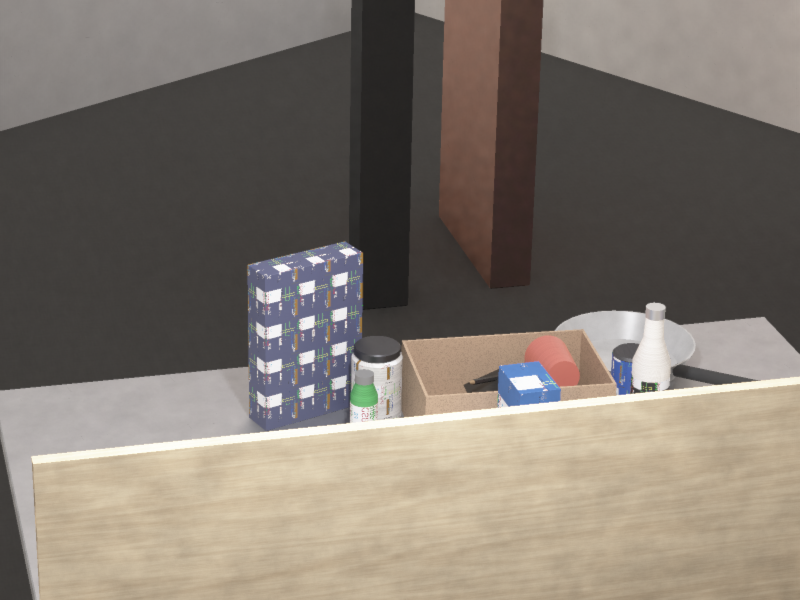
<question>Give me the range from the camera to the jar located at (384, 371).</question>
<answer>About 3.50 meters.</answer>
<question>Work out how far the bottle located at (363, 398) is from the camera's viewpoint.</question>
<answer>Around 3.45 meters.</answer>
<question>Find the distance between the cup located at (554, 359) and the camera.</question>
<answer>3.48 meters, roughly.</answer>
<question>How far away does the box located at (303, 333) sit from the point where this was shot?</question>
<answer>I'd say 3.50 meters.</answer>
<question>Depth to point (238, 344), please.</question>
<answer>About 5.49 meters from the camera.</answer>
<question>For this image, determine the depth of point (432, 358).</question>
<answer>3.58 meters or so.</answer>
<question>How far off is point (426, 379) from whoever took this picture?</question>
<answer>The camera is 3.59 meters from point (426, 379).</answer>
